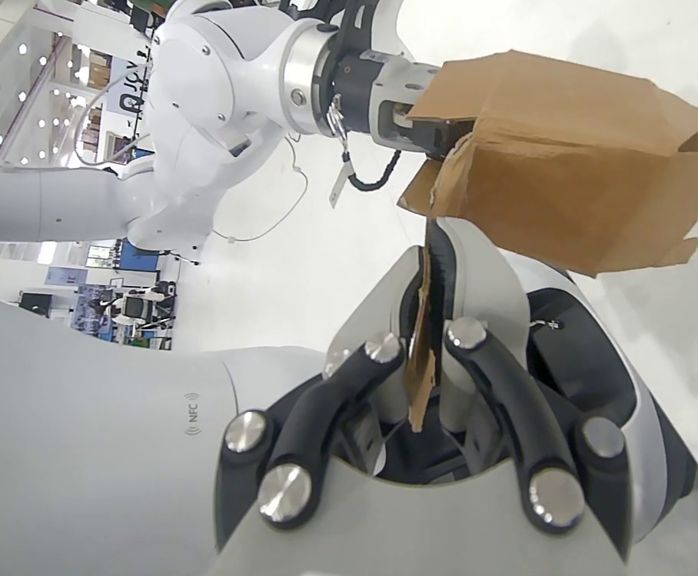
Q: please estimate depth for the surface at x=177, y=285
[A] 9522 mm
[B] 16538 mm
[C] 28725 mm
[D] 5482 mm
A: D
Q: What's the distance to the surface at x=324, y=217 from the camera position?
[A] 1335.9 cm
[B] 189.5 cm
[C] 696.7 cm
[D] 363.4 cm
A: B
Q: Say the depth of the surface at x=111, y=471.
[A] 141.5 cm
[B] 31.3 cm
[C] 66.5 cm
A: B
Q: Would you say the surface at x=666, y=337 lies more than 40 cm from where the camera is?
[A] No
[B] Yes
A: A
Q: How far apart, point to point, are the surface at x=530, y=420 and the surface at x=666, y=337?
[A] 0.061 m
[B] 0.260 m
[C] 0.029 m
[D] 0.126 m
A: B
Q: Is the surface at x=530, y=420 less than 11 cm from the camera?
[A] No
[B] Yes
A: B
